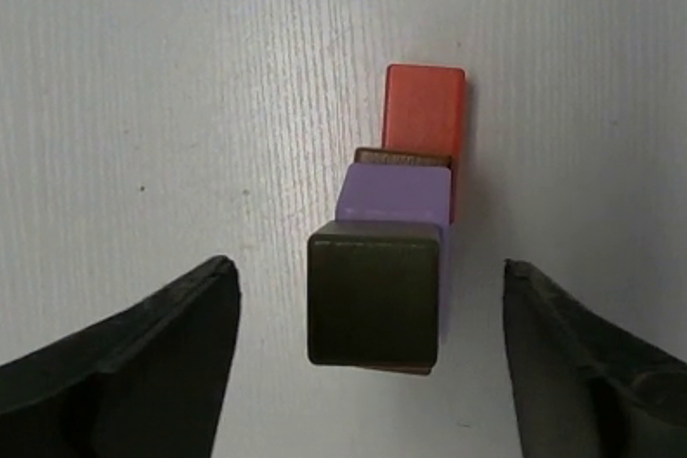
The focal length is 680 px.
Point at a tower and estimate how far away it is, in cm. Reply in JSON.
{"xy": [396, 193], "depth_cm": 18.6}
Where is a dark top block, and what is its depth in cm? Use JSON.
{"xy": [372, 318], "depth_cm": 14.9}
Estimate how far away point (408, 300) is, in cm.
14.8
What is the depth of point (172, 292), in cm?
12.0
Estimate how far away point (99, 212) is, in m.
0.301
